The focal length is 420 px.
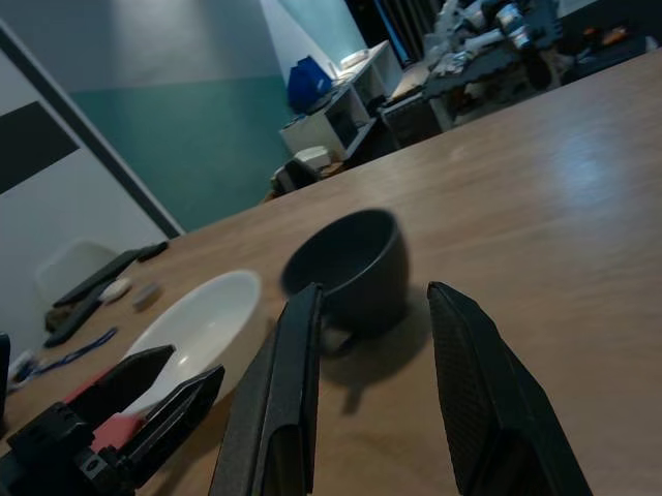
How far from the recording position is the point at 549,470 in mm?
62

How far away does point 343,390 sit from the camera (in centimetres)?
26.1

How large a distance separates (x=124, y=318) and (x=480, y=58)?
5.221ft

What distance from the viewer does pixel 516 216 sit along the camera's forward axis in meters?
0.309

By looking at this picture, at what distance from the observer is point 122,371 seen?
28.5 centimetres

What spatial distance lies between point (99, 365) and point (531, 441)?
647 millimetres

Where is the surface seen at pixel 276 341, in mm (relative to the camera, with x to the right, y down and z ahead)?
(-11, 18, 79)

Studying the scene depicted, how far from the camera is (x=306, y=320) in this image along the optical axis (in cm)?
8.5

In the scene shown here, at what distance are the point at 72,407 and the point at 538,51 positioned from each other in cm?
157.7

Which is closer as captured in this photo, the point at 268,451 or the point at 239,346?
the point at 268,451

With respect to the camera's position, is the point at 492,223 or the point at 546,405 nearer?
the point at 546,405

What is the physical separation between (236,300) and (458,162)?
0.864 feet

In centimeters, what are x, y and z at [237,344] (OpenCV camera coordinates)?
(-7.0, 7.2, 30.4)

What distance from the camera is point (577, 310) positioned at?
21.8 cm

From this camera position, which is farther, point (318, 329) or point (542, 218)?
point (542, 218)

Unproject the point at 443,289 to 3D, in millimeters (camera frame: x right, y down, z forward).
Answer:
(26, 10, 99)

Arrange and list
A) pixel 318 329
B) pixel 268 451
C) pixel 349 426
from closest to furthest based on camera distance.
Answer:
pixel 268 451 → pixel 318 329 → pixel 349 426

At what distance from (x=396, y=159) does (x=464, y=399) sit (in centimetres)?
48.7

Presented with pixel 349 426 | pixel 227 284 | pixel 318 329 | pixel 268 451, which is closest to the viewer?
pixel 268 451

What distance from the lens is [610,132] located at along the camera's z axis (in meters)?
0.325

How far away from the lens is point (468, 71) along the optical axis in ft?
5.409

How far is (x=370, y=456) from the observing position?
0.220 meters

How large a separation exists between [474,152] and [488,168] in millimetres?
50
